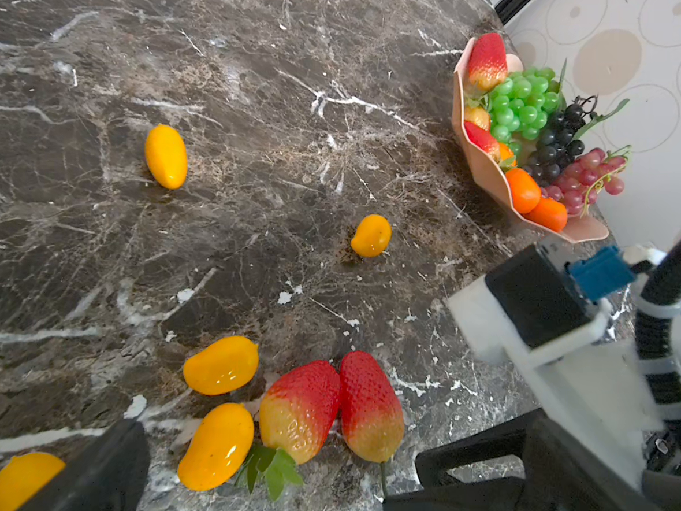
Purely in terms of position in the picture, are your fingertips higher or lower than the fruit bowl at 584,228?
In the picture, the fingertips appear lower than the fruit bowl at 584,228.

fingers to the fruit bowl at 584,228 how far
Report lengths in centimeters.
Around 43.8 cm, I'd say.

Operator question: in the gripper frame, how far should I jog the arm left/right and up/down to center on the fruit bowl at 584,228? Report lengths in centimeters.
The alignment correction needed for the fruit bowl at 584,228 in the tool frame is 28.1 cm to the right and 11.2 cm down.

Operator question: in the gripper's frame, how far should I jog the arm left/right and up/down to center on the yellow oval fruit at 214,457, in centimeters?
You'd move 5.6 cm to the left and 8.9 cm down.

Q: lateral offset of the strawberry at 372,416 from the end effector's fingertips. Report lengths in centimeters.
From here, 2.4 cm to the right.

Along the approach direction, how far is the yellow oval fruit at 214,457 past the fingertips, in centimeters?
Estimated 5.8 cm.

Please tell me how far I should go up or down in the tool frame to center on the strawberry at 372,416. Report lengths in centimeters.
For the arm to point straight at the strawberry at 372,416, its up/down shift in the end effector's frame is 11.2 cm down.

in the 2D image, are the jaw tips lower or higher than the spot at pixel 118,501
In the 2D image, the jaw tips appear higher than the spot at pixel 118,501.

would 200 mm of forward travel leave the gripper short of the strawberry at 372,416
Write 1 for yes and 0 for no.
0

